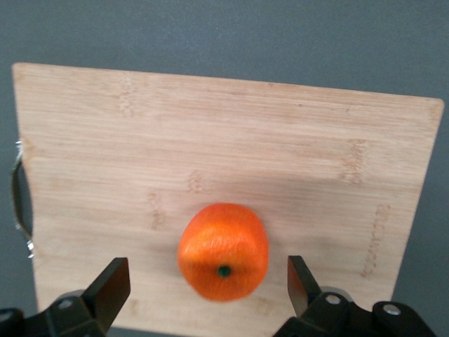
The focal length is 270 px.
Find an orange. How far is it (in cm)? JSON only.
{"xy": [223, 243], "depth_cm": 18.0}
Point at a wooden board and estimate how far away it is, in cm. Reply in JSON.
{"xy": [130, 151], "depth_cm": 22.1}
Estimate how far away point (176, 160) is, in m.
0.22
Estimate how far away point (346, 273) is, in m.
0.23
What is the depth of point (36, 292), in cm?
26.4
